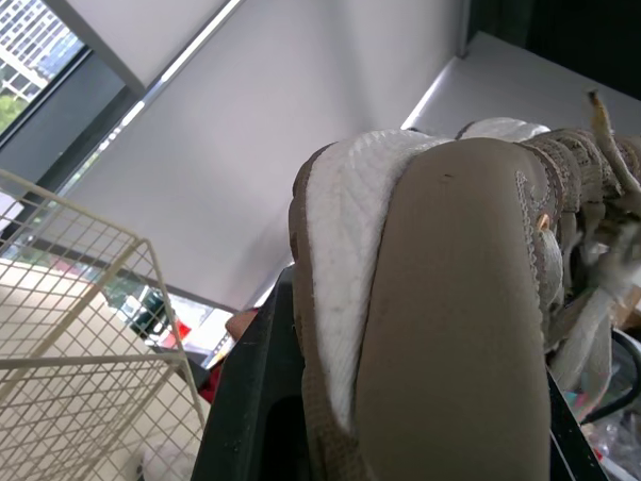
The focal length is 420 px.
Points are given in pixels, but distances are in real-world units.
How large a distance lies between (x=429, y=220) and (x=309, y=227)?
0.02m

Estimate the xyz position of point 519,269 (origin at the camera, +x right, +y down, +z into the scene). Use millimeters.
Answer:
(30, 4, 63)

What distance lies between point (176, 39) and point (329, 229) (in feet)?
3.66

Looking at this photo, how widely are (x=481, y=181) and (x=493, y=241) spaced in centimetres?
1.2

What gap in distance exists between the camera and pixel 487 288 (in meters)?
0.06

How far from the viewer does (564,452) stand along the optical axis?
0.06 metres

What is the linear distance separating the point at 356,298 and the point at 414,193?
0.071 ft

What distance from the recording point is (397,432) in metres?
0.06

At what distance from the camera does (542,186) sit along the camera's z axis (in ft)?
0.32

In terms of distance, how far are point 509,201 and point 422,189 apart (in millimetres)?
15

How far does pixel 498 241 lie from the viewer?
0.212ft

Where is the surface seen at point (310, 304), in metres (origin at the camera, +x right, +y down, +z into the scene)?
(-0.001, 0.010, 0.063)

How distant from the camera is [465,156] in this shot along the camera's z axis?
77 mm

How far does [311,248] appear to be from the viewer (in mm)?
66

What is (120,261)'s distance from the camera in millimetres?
302

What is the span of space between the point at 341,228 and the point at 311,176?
1.2 centimetres

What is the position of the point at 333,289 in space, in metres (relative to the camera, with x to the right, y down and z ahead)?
(0.002, 0.007, 0.063)

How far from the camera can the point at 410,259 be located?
65 millimetres
